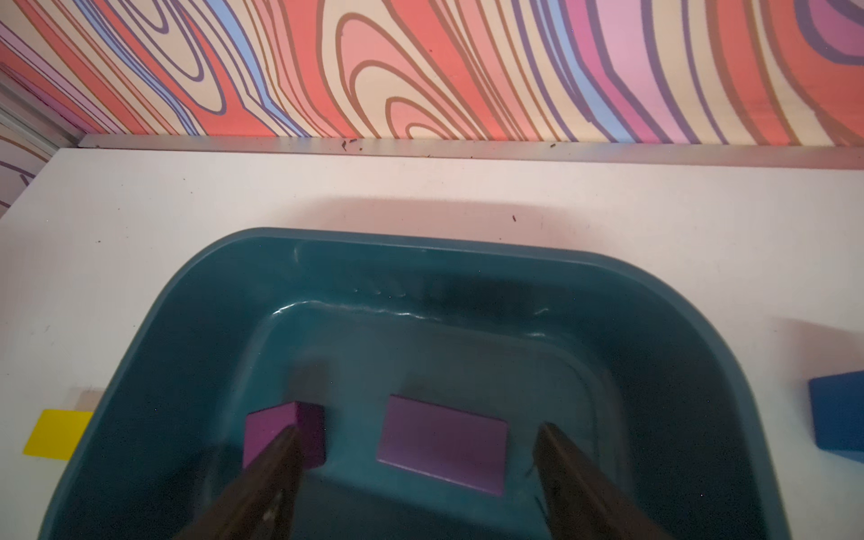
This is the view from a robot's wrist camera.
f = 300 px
Along its longest axis, how long is the oblong purple brick seen at (442, 444)? Answer: 2.4 inches
How far are the purple cube seen at (266, 429) and the storage bin seen at (466, 262) from each other? Answer: 5.0 inches
